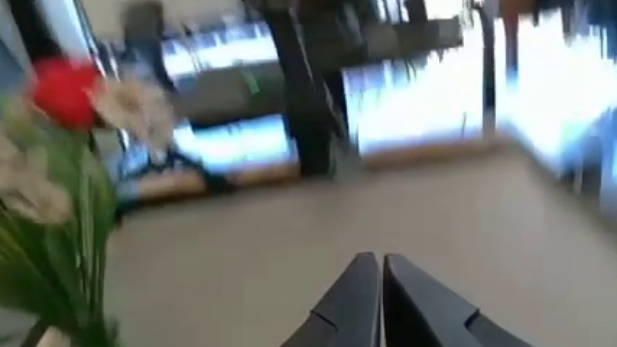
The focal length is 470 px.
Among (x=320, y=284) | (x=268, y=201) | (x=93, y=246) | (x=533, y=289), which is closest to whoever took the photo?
(x=93, y=246)

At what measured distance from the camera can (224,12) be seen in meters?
3.248

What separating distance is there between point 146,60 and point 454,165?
280.0cm

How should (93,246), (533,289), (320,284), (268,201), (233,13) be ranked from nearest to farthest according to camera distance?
(93,246), (533,289), (320,284), (268,201), (233,13)

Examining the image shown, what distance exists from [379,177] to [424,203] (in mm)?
124

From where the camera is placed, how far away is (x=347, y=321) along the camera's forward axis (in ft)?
0.229

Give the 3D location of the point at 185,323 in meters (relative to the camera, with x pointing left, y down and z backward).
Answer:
(0.144, 0.177, -0.557)

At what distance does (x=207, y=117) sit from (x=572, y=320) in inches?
35.46

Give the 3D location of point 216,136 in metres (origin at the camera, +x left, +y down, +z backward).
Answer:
(0.221, -0.088, -1.162)

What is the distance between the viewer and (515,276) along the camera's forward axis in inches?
20.55

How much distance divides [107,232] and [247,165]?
0.543 meters

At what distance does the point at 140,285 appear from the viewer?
647 mm

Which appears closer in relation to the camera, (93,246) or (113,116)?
(113,116)

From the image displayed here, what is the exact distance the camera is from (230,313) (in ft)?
1.829

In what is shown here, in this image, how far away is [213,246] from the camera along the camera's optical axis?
699 millimetres

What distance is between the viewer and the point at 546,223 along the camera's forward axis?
1.985ft

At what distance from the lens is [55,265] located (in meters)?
0.318

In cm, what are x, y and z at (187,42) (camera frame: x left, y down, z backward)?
(81.3, -88.2, -328.2)

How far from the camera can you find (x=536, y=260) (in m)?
0.539

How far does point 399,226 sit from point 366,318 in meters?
0.603

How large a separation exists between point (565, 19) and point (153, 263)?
236.0 cm

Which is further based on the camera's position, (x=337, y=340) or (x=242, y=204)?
(x=242, y=204)

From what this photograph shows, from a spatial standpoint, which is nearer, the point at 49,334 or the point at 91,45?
the point at 49,334
